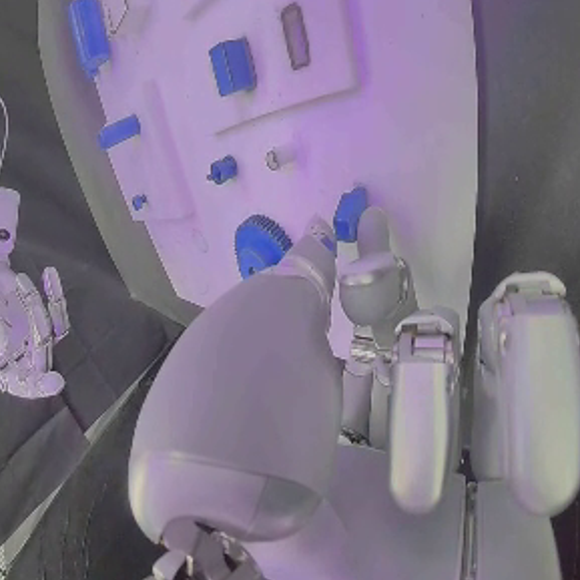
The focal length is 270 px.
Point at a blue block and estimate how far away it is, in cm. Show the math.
Pixel: (231, 61)
Endpoints: (226, 40), (239, 91)
Span in the image = sqrt((239 - 226)^2 + (91 - 40)^2) = 53 px
Real span ≈ 2.3 cm
Depth = focal length * real span / span in the image = 270 * 2.3 / 53 = 11.7 cm
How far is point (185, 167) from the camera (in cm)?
21.4
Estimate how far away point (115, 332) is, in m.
0.993
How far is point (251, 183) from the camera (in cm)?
18.3
